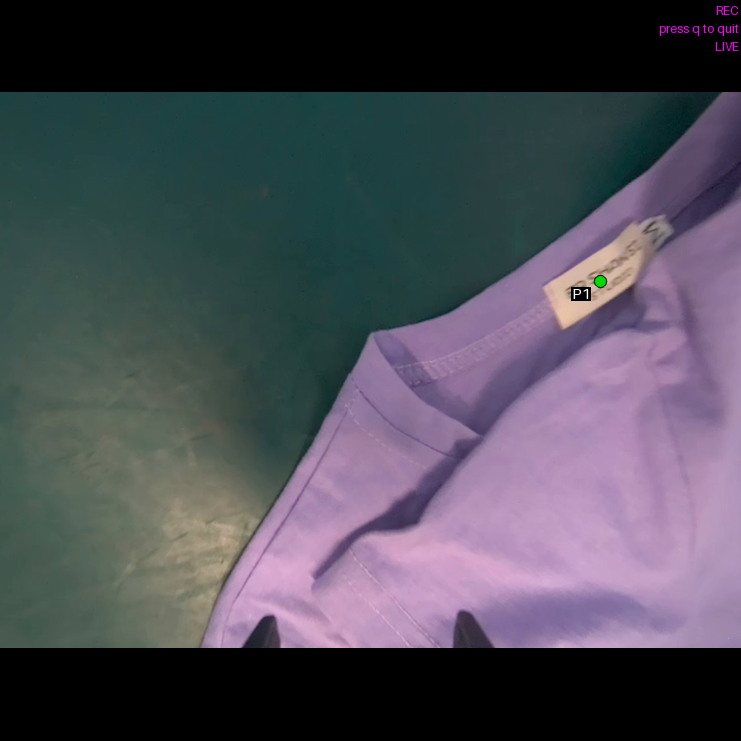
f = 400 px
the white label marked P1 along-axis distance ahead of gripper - 3 in
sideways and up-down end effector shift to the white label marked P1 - right: 3 in and up: 2 in
